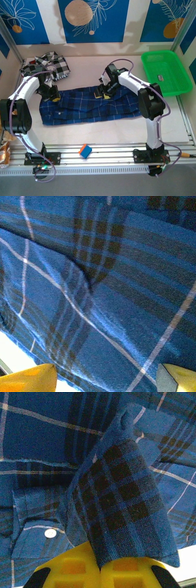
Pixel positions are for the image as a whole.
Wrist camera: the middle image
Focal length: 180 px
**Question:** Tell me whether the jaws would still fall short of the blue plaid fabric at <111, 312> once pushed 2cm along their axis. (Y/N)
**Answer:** Y

